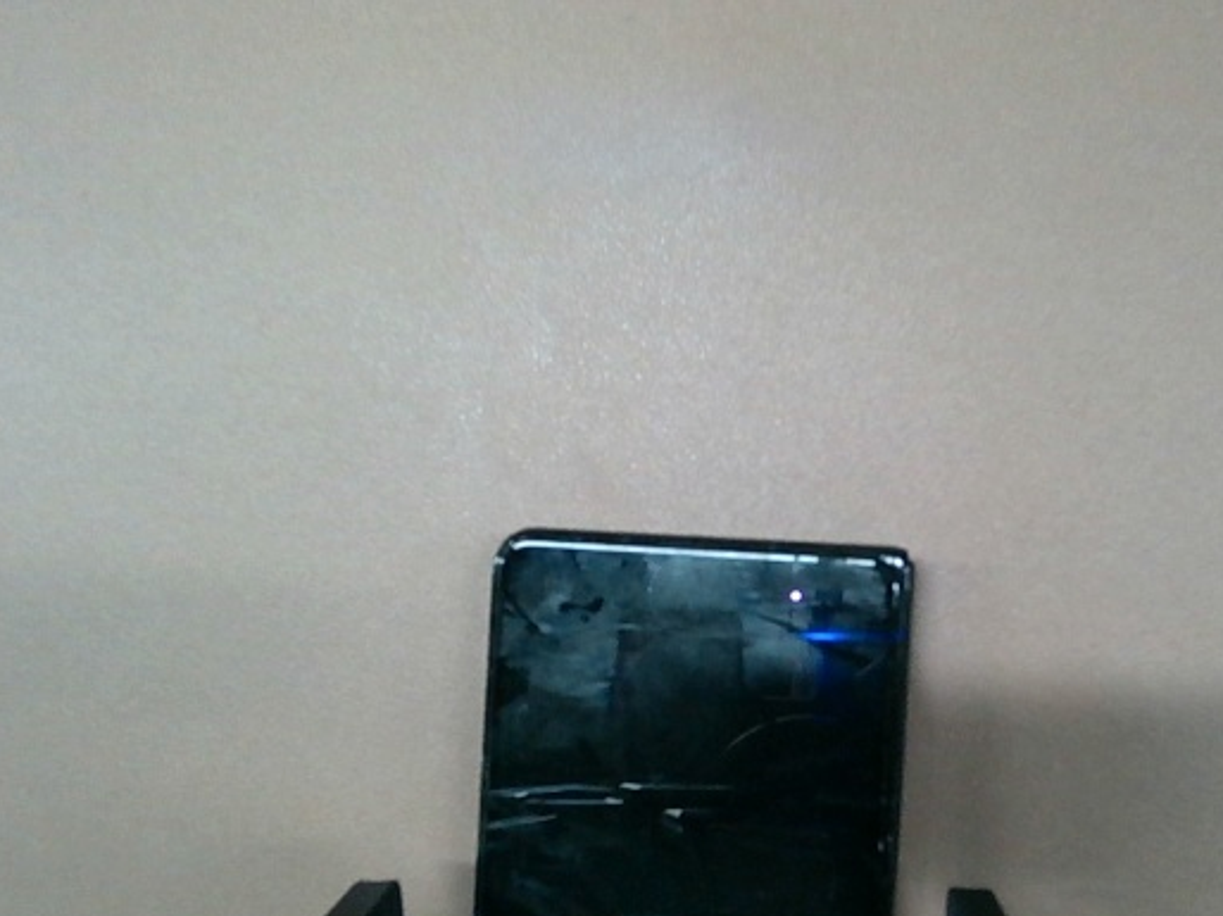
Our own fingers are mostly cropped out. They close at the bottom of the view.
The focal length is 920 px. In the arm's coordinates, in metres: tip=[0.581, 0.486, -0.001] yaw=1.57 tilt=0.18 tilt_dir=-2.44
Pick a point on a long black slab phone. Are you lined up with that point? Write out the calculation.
Long black slab phone: pixel (684, 833)
Where the gripper would land: (683, 909)
Error right in the picture: about 0.002 m
Error up in the picture: about 0.016 m
Picture right, in the arm's axes = (cos(yaw), sin(yaw)) = (cos(1.57), sin(1.57)) = (0.001, 1.000)
Picture up, in the arm's axes = (-sin(yaw), cos(yaw)) = (-1.000, 0.001)
Move = error right * picture right + error up * picture up = 0.002 * (0.001, 1.000) + 0.016 * (-1.000, 0.001) = (-0.016, 0.002) m
Goal = tip + move = (0.581, 0.486) + (-0.016, 0.002) = (0.565, 0.488) m
Length of the move = sqrt((-0.016)^2 + 0.002^2) = 0.016 m
Lined up (within 0.02 m)? 0.016 < 0.02, so yes
